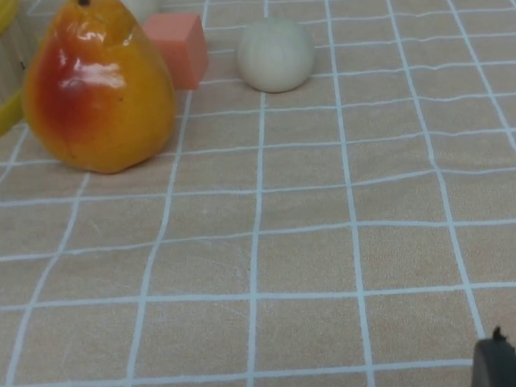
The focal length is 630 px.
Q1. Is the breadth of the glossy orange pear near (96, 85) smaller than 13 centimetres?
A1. Yes.

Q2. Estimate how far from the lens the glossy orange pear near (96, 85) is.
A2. 0.320 metres.

